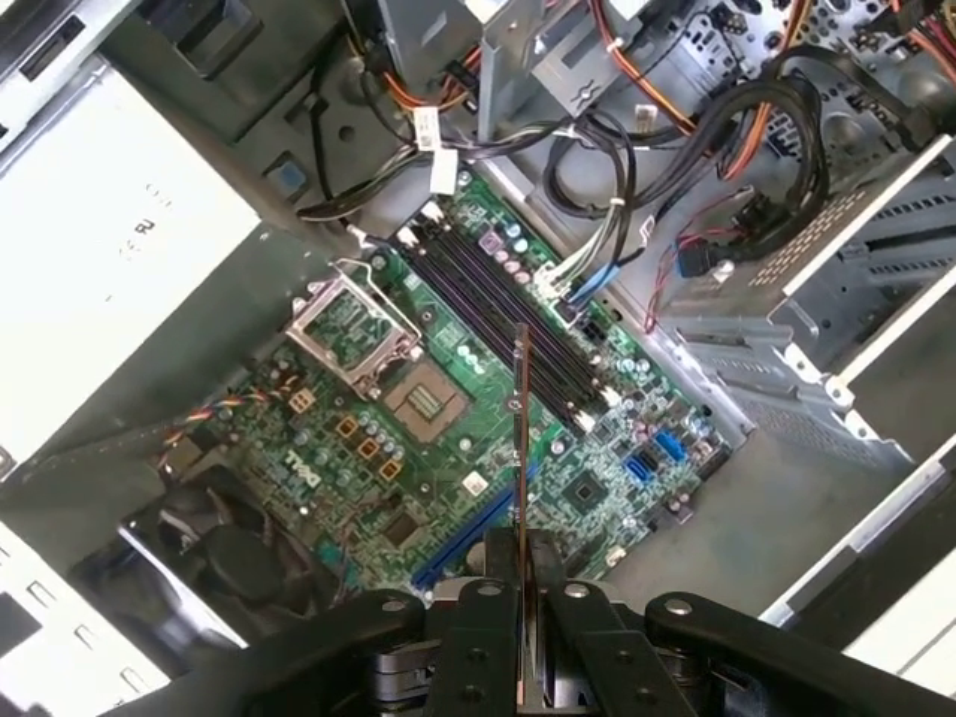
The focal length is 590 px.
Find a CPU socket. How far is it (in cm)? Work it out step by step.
Position in the image: (426, 401)
Edges: (402, 379), (448, 425)
Size in pixels = √((448 − 402)² + (425 − 379)²) = 65 px
Actual size ≈ 3.9 cm
Distance = focal length × actual size ÷ size in pixels = 590 × 3.9 ÷ 65 = 35.4 cm
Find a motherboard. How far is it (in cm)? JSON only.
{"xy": [450, 495], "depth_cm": 36.7}
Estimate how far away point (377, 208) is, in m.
0.36
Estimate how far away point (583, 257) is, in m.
0.31
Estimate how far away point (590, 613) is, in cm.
10.8
